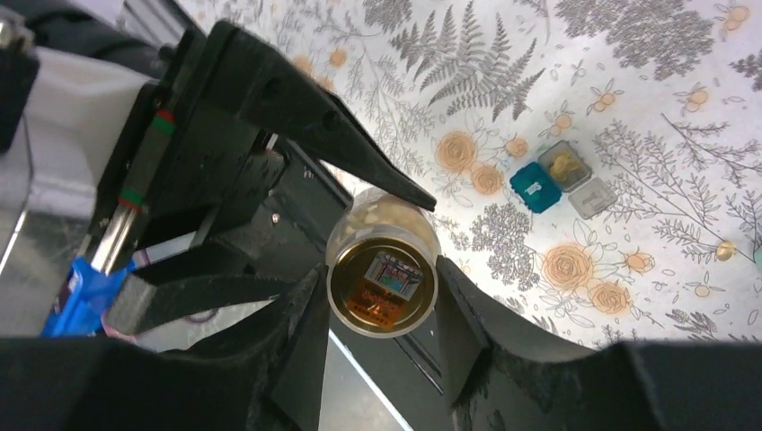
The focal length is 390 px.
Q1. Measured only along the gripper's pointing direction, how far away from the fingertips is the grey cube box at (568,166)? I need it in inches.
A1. 6.0 inches

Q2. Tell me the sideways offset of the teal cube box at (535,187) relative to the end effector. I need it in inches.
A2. Right 5.0 inches

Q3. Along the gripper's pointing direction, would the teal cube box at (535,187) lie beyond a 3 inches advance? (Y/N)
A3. Y

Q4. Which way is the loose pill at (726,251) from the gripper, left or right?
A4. Right

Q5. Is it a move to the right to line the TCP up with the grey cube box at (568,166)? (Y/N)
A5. Y

